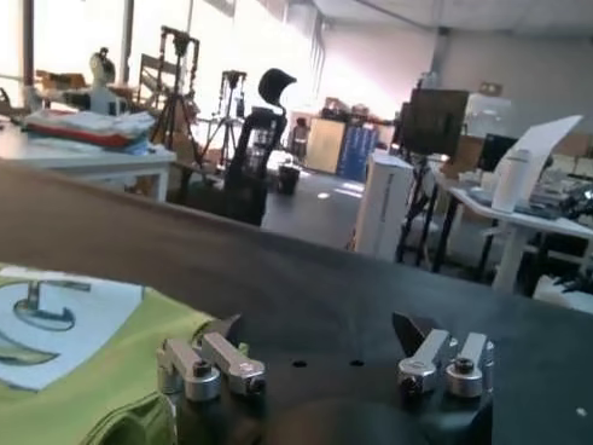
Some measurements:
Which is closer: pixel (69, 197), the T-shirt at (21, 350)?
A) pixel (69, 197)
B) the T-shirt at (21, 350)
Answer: B
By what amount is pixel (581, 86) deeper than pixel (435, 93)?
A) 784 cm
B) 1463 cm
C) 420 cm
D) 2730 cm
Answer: C
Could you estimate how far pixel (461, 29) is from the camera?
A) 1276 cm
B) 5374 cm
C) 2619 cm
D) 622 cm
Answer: D
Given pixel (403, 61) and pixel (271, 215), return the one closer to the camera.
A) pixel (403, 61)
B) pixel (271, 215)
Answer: B
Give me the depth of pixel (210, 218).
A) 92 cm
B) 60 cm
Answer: B
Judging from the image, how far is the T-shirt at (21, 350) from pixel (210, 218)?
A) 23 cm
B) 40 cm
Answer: B
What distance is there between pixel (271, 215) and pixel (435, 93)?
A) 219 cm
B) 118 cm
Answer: A
